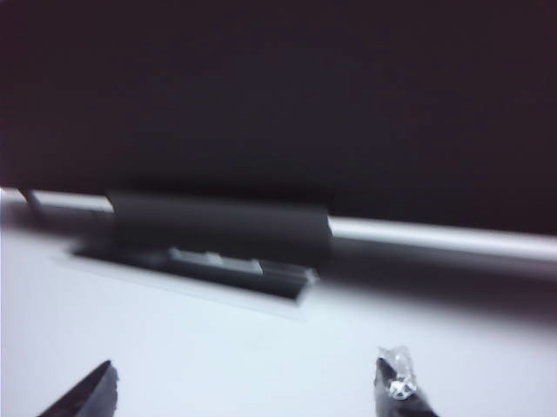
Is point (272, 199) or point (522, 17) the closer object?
point (522, 17)

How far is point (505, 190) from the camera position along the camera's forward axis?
361 mm

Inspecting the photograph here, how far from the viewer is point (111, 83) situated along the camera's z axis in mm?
536

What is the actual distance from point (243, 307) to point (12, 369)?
216 millimetres

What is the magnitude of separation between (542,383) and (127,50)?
1.763 ft

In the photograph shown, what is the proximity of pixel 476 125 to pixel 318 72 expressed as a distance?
0.508 feet

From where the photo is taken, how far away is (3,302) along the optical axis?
47.3 cm

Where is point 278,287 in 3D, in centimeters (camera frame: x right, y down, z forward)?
(-0.6, 8.4, 41.7)

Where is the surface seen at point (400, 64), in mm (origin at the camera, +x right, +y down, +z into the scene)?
(105, -128, 355)

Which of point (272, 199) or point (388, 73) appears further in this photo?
point (272, 199)

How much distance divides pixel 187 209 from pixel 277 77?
8.55 inches

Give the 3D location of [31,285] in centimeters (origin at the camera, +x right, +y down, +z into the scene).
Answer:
(-31.7, 9.9, 50.1)

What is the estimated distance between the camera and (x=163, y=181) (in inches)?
22.81

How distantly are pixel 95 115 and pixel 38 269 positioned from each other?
0.231 meters

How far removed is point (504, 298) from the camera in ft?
1.157

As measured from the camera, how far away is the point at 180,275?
0.465 m

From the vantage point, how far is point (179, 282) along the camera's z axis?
45.6cm

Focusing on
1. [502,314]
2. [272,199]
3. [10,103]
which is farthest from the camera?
[10,103]

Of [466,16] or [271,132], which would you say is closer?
[466,16]

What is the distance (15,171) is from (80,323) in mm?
501

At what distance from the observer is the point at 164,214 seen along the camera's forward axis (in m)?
0.556

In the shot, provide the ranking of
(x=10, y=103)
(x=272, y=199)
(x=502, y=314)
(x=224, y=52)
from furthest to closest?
(x=10, y=103), (x=272, y=199), (x=224, y=52), (x=502, y=314)

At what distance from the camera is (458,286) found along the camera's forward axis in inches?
14.85
